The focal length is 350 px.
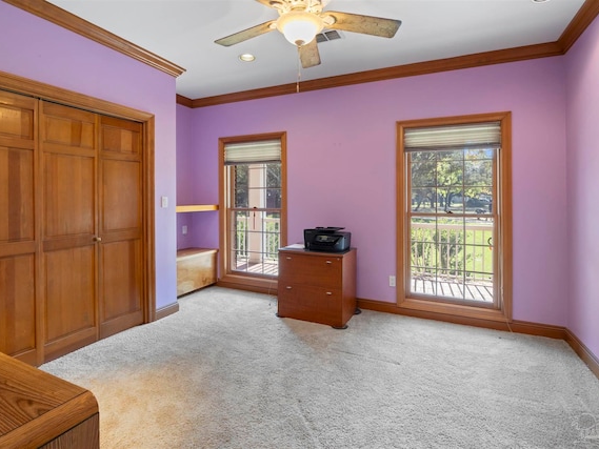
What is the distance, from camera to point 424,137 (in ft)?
11.9

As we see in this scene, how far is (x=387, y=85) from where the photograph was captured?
374 centimetres

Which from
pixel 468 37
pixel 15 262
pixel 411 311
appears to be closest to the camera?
pixel 15 262

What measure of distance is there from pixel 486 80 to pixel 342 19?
1.95 metres

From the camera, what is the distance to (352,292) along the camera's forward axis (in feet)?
12.2

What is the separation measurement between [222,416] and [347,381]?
2.86 ft

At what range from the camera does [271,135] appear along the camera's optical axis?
437cm

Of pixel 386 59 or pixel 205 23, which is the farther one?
pixel 386 59

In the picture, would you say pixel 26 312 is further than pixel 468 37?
No

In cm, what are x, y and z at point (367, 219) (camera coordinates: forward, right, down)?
(389, 76, -6)

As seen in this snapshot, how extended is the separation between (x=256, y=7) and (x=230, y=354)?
8.75ft

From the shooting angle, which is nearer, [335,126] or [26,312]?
[26,312]

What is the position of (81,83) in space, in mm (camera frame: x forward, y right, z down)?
(2741, -1742, -1127)

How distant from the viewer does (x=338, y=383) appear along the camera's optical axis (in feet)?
7.70

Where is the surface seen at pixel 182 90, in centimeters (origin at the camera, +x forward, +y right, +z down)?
(447, -152, -173)

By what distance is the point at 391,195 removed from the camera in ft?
12.3

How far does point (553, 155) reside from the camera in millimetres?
3132

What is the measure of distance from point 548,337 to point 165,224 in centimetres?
383

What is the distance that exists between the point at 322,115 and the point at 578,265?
285 cm

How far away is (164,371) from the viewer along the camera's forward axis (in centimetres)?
247

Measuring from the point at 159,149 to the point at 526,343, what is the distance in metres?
3.88

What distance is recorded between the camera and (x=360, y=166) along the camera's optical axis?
3.89m

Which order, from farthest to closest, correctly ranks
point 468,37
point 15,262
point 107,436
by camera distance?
point 468,37 → point 15,262 → point 107,436
